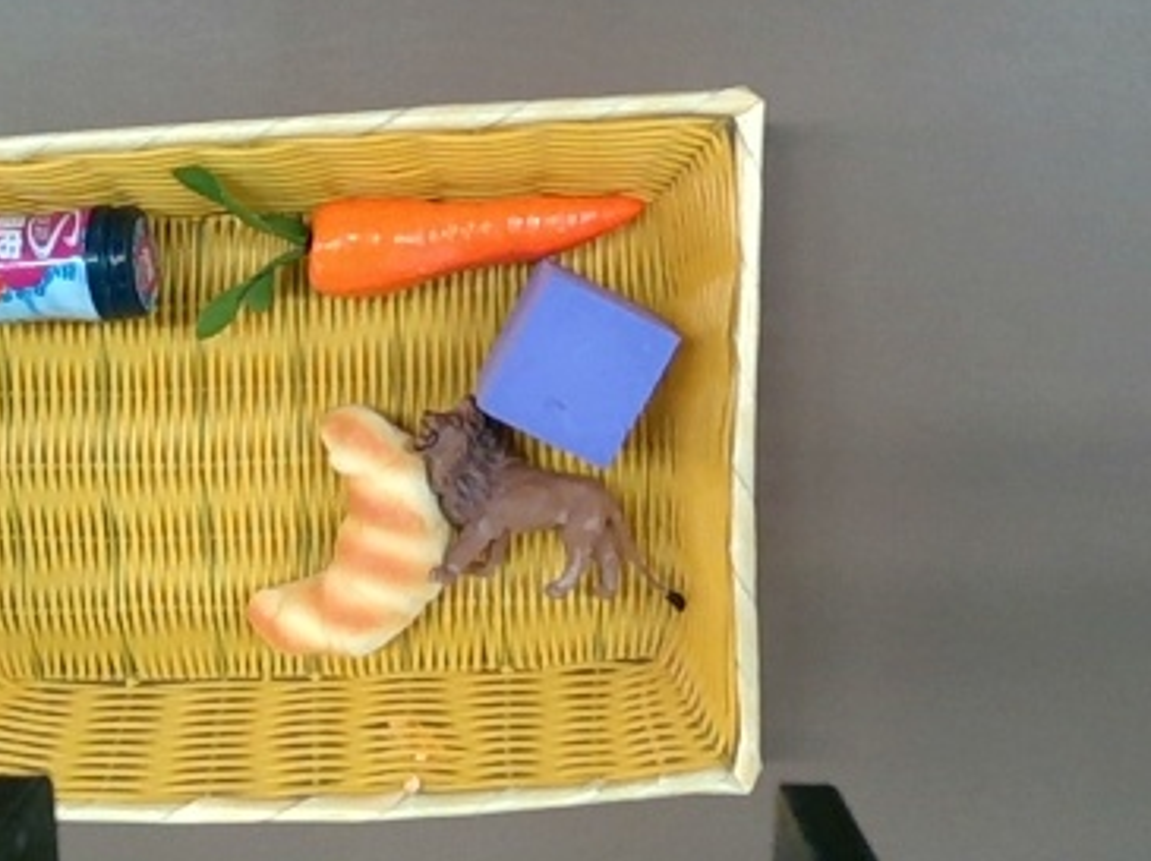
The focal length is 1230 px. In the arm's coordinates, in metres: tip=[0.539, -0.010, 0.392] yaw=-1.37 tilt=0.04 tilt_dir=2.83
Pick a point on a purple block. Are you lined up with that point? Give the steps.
Purple block: at (575, 364)
Spot straight below the gripper: (490, 394)
Offset right in the image ~ 0.033 m
Offset up in the image ~ 0.012 m
Image right, in the arm's axes = (cos(yaw), sin(yaw)) = (cos(-1.37), sin(-1.37)) = (0.199, -0.980)
Image up, in the arm's axes = (-sin(yaw), cos(yaw)) = (0.980, 0.199)
Move = offset right * image right + offset up * image up = 0.033 * (0.199, -0.980) + 0.012 * (0.980, 0.199) = (0.018, -0.030) m
Goal = tip + move = (0.539, -0.010) + (0.018, -0.030) = (0.557, -0.040) m
Distance to move = sqrt(0.018**2 + (-0.030)**2) = 0.035 m
Lined up (within 0.02 m)? 0.035 >= 0.02, so no
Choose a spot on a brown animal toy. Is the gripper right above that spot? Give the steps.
Brown animal toy: at (496, 496)
Spot straight below the gripper: (490, 394)
Offset right in the image ~ 0.001 m
Offset up in the image ~ -0.050 m
Image right, in the arm's axes = (cos(yaw), sin(yaw)) = (cos(-1.37), sin(-1.37)) = (0.199, -0.980)
Image up, in the arm's axes = (-sin(yaw), cos(yaw)) = (0.980, 0.199)
Move = offset right * image right + offset up * image up = 0.001 * (0.199, -0.980) + (-0.050) * (0.980, 0.199) = (-0.049, -0.011) m
Goal = tip + move = (0.539, -0.010) + (-0.049, -0.011) = (0.490, -0.021) m
Distance to move = sqrt((-0.049)**2 + (-0.011)**2) = 0.050 m
Lined up (within 0.02 m)? 0.050 >= 0.02, so no
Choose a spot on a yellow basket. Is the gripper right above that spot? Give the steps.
Yellow basket: at (64, 506)
Spot straight below the gripper: (490, 394)
Offset right in the image ~ -0.198 m
Offset up in the image ~ -0.061 m
Image right, in the arm's axes = (cos(yaw), sin(yaw)) = (cos(-1.37), sin(-1.37)) = (0.199, -0.980)
Image up, in the arm's axes = (-sin(yaw), cos(yaw)) = (0.980, 0.199)
Move = offset right * image right + offset up * image up = -0.198 * (0.199, -0.980) + (-0.061) * (0.980, 0.199) = (-0.099, 0.182) m
Goal = tip + move = (0.539, -0.010) + (-0.099, 0.182) = (0.440, 0.172) m
Distance to move = sqrt((-0.099)**2 + 0.182**2) = 0.207 m
Lined up (within 0.02 m)? 0.207 >= 0.02, so no
